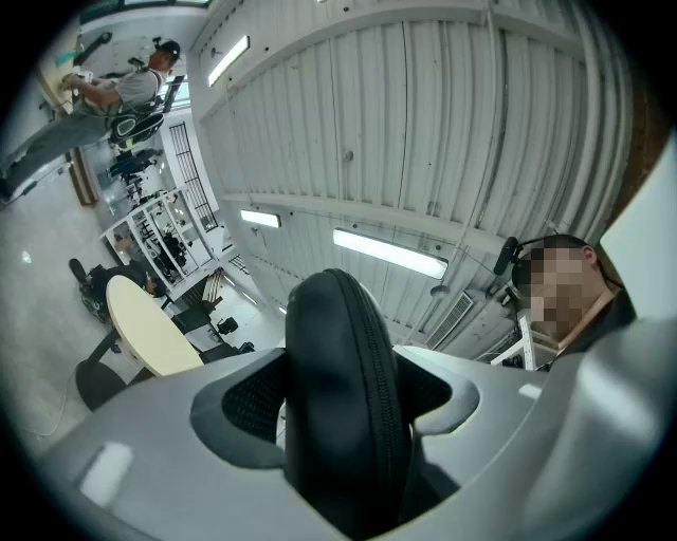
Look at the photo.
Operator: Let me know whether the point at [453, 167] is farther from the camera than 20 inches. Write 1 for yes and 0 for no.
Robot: 1
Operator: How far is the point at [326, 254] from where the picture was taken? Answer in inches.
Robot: 107 inches
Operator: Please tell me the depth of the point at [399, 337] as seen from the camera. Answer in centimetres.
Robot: 269 centimetres
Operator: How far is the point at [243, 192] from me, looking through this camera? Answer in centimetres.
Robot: 296 centimetres
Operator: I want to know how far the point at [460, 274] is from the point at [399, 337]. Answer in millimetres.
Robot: 1657 millimetres
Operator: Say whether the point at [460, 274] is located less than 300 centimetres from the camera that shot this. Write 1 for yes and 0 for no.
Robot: 1
